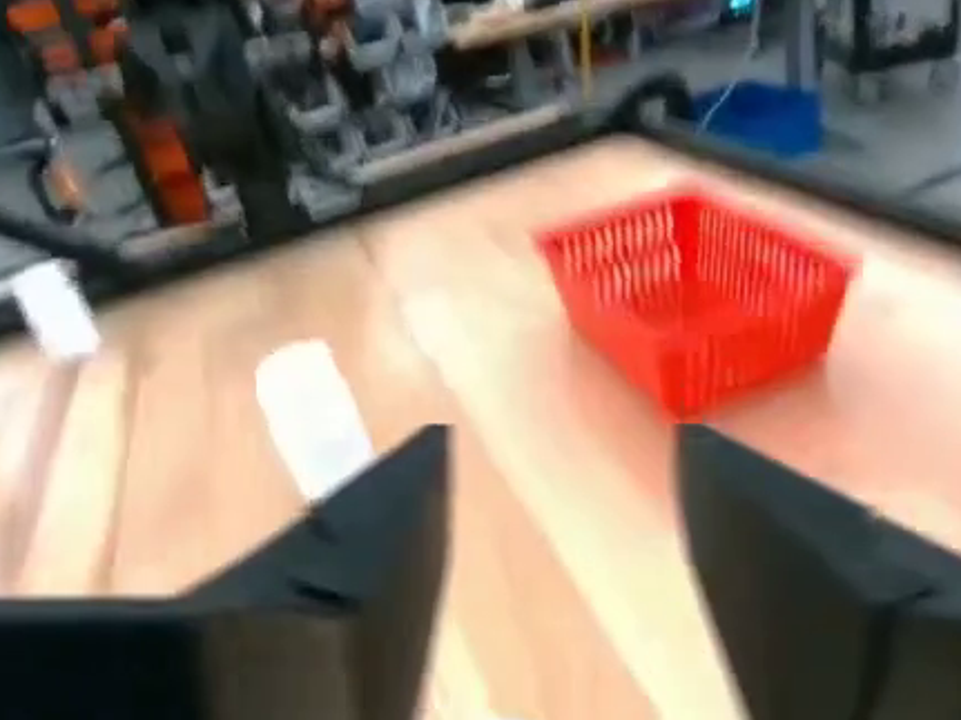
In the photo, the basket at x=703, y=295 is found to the right of the gripper.
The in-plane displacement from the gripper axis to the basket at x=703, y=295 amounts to 11.9 cm to the right and 7.9 cm down.
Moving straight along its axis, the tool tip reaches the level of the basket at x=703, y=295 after 32.5 cm.
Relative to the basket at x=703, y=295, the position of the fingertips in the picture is lower.
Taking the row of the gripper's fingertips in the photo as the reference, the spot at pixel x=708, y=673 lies below it.
